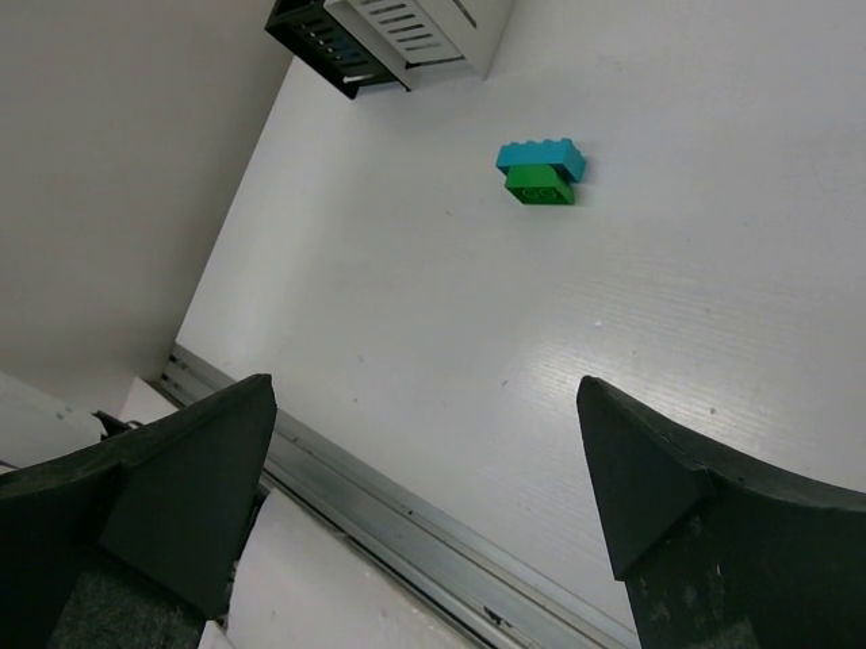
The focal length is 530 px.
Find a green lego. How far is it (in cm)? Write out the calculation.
Location: (533, 183)
Edges: (505, 185), (568, 185)
Span in pixels = 568 - 505 = 63 px
True span ≈ 4.9 cm
Distance = focal length * true span / span in pixels = 530 * 4.9 / 63 = 41.2 cm
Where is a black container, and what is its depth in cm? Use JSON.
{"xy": [302, 26], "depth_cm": 54.3}
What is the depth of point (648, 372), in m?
0.339
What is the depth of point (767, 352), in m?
0.301
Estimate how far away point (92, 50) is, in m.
0.663
